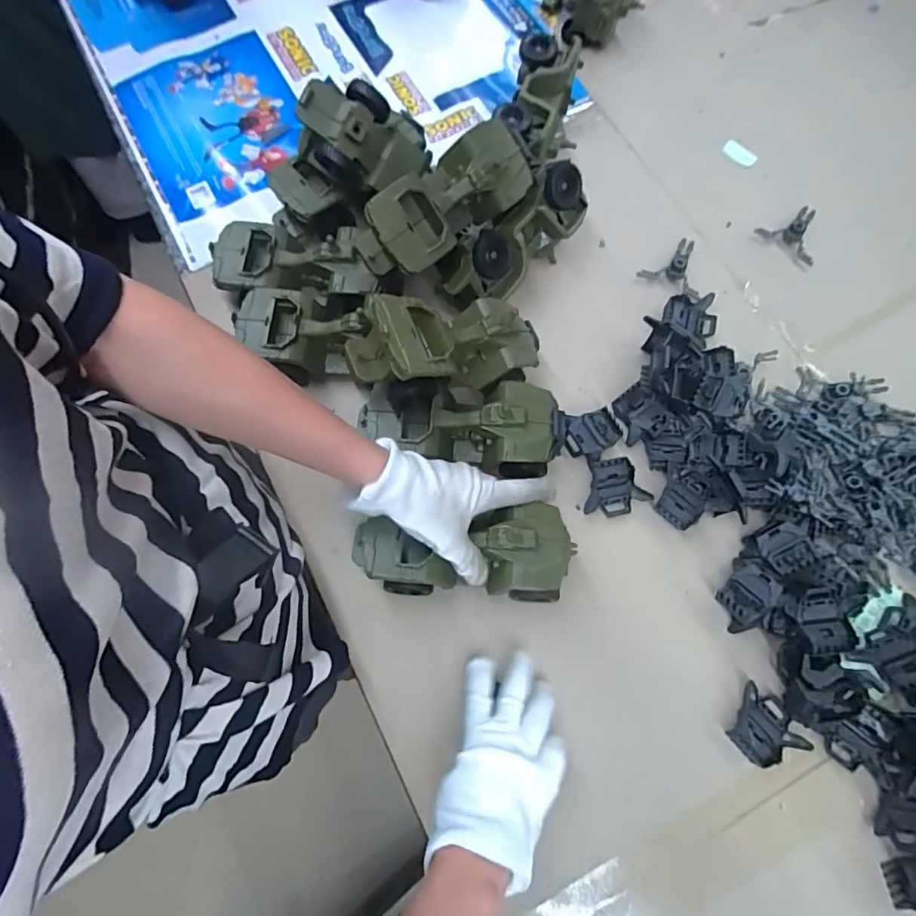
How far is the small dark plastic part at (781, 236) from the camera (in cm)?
64.0
